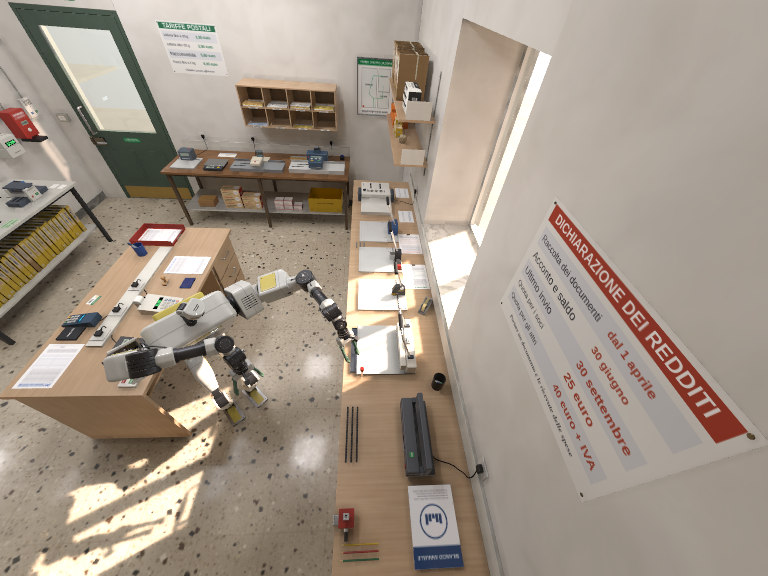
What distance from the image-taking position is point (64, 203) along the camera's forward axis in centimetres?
380.9

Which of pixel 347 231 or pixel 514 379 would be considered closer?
pixel 514 379

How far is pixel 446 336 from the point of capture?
6.534 feet

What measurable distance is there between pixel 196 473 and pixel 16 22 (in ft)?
15.695

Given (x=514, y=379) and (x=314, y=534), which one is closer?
(x=514, y=379)

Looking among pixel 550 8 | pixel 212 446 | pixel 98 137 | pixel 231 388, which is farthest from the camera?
pixel 98 137

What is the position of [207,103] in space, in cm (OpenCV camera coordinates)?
(-214.8, -224.6, 361.5)

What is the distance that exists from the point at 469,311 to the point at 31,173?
5.088m

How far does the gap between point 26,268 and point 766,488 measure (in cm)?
476.0

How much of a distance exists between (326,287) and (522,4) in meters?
2.825

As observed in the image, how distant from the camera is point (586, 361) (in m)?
0.779

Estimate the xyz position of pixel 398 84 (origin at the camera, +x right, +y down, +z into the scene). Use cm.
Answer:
(12.8, -179.5, 261.9)

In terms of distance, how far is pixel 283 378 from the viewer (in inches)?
104.40

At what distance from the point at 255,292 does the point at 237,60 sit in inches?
125.42

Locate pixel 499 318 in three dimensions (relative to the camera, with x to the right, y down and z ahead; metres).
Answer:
(0.495, 0.131, 1.272)

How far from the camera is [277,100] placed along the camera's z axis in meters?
3.614

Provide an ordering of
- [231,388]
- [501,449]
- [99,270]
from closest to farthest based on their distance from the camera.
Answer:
1. [501,449]
2. [231,388]
3. [99,270]

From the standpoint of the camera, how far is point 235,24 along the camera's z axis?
3.111 meters

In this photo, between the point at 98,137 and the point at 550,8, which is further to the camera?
the point at 98,137

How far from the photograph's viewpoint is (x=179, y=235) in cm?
268.8

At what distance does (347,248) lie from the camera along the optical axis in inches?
156.15

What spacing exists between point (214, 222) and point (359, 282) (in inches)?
115.38

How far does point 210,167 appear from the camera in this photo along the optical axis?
3563mm
